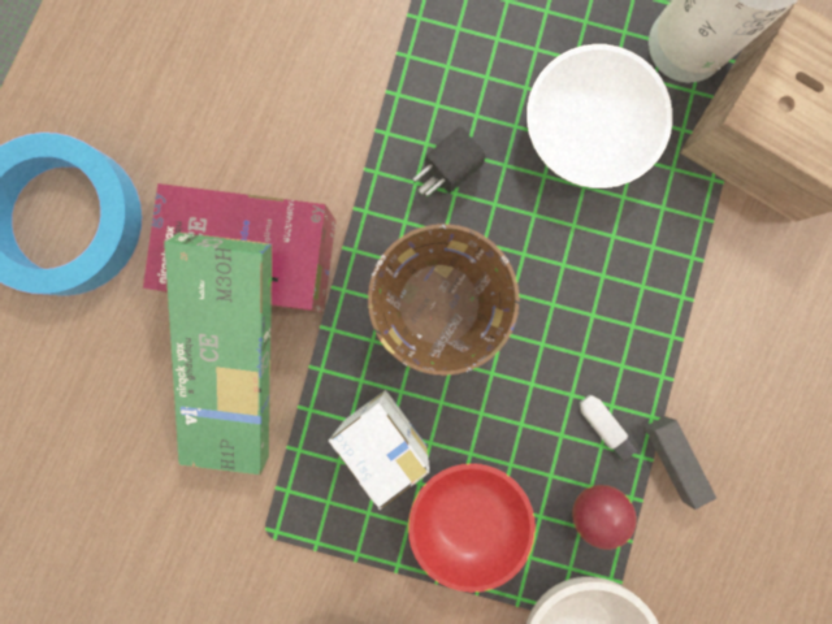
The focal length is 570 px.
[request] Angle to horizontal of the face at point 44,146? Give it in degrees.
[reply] 0 deg.
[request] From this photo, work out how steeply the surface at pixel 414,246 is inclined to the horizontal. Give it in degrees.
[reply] 77 deg.
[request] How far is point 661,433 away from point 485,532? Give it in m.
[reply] 0.135 m.
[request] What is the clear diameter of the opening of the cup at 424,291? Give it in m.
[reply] 0.085 m.
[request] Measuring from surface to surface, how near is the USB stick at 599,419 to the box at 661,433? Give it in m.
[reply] 0.013 m.
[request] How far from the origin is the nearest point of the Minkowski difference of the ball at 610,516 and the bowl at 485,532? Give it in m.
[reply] 0.027 m.
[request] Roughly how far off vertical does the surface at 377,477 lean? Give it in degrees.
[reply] 90 deg.
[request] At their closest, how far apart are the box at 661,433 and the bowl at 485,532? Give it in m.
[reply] 0.096 m.
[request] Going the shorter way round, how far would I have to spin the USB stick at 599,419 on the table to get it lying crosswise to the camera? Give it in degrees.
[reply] 52 deg.
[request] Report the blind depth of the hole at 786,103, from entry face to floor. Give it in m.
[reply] 0.005 m.
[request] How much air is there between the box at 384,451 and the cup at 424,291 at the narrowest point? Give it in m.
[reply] 0.026 m.
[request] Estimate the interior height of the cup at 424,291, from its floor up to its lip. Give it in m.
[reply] 0.060 m.
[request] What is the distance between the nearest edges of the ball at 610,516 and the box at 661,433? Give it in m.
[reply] 0.036 m.
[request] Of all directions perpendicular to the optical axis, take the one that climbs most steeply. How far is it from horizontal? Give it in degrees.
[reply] 2 deg.
